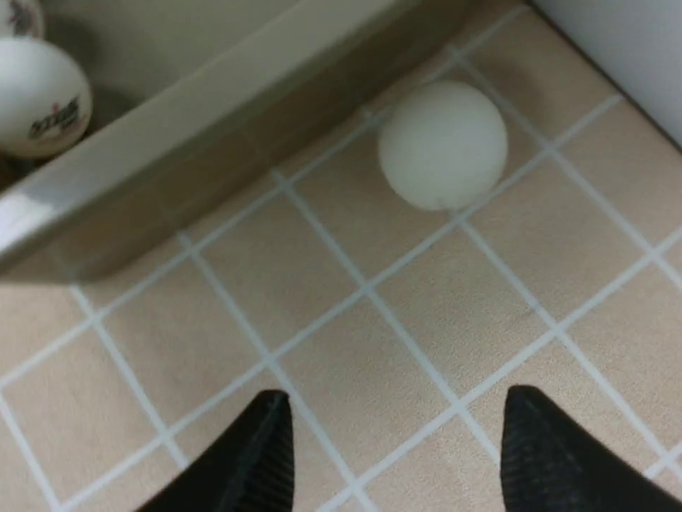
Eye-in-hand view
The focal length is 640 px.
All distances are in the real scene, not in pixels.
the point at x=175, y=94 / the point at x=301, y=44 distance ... 1.1 in
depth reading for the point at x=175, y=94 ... 5.2 in
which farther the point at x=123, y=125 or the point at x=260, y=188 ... the point at x=260, y=188
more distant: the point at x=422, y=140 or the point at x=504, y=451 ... the point at x=422, y=140
